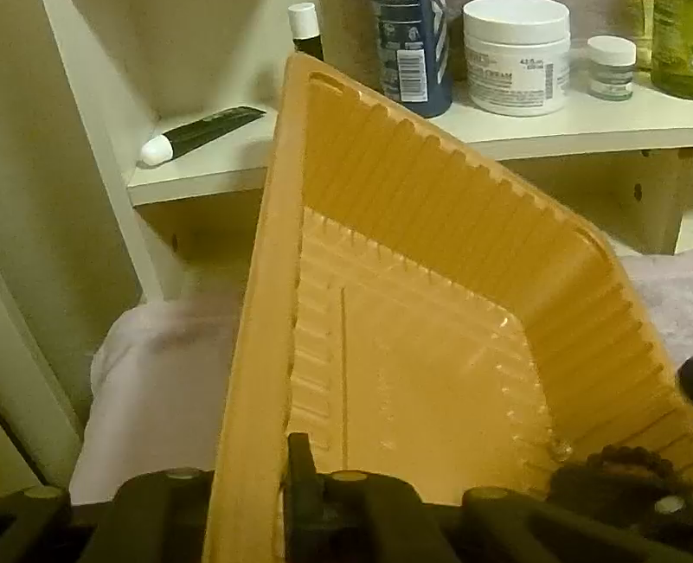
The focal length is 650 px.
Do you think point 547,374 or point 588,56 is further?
point 588,56

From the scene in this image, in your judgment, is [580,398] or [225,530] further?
[580,398]

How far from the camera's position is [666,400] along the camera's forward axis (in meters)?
0.253

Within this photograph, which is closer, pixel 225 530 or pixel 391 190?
pixel 225 530

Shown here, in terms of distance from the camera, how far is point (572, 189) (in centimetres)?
44.1

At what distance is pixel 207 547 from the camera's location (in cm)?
9.1

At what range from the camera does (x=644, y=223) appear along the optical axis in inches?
15.50

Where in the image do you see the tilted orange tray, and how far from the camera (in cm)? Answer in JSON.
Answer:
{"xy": [425, 346], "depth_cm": 28.6}

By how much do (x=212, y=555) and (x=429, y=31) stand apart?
295mm

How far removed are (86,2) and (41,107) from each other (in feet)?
0.443

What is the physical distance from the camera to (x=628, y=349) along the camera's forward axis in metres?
0.286

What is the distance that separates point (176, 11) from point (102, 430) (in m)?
0.253

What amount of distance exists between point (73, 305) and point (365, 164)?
32.4 cm

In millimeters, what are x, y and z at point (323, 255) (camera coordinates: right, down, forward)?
(-10, -12, 288)

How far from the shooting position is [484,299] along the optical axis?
0.346 meters

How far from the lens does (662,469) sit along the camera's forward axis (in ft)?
0.759

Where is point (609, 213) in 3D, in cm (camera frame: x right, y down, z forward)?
(18.5, -4.7, 42.2)

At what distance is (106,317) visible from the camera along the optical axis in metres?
0.520
